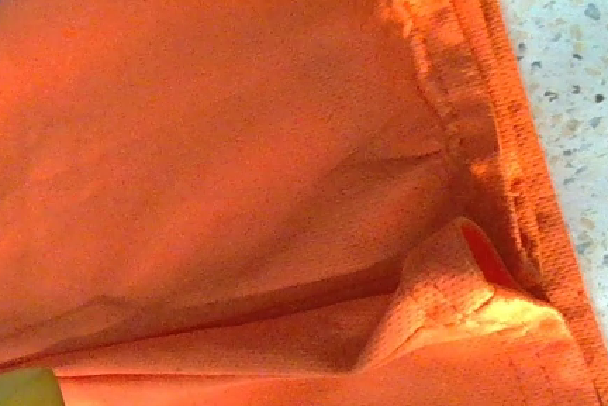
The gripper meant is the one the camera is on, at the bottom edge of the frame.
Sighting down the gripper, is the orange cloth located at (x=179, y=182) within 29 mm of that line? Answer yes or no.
no
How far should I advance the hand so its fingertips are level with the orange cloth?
around 91 mm
